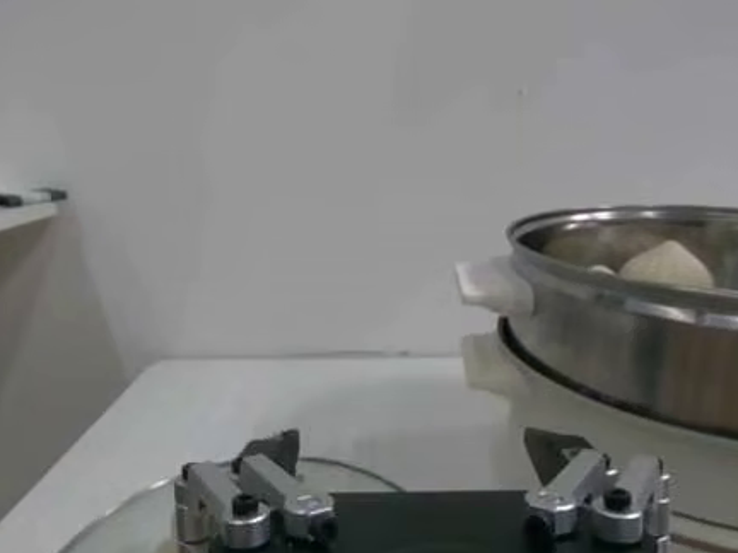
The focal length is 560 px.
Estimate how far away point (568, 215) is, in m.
0.48
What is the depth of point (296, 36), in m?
0.61
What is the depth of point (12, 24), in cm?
60.8
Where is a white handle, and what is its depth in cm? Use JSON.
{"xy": [494, 289], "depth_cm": 36.0}
